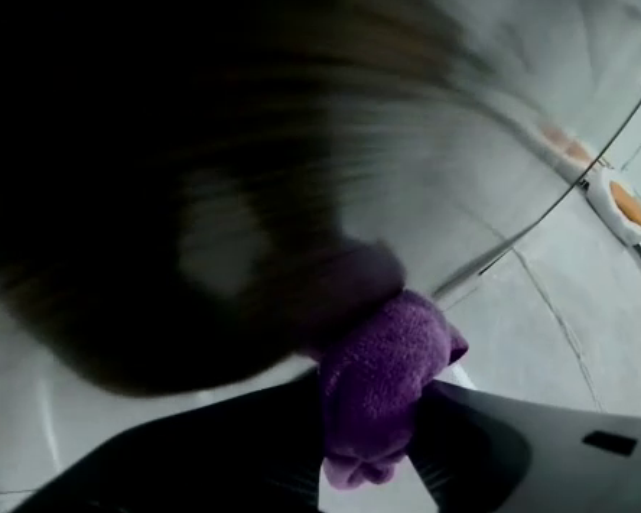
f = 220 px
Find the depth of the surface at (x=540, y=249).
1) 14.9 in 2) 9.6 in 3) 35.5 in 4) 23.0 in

4

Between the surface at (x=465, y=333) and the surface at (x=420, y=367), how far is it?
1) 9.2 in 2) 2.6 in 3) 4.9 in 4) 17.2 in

4

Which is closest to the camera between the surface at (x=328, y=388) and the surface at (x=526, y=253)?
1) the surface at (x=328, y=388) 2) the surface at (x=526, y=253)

1

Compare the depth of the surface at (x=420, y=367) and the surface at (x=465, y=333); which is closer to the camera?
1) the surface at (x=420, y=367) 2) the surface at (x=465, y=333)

1

